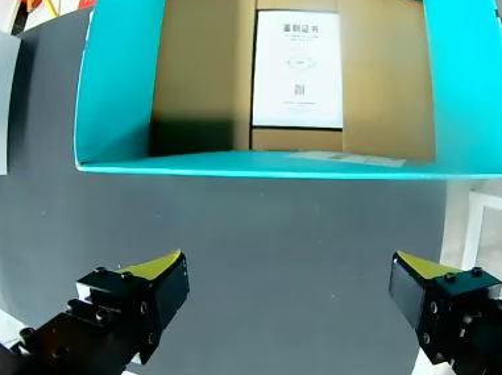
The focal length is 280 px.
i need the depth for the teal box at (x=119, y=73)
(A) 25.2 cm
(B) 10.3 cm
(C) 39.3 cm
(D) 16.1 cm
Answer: A
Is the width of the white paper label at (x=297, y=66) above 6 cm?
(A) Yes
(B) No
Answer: A
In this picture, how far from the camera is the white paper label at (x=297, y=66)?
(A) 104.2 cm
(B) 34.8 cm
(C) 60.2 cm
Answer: B
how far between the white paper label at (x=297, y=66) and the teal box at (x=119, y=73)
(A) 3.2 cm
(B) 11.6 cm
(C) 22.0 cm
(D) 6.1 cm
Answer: C
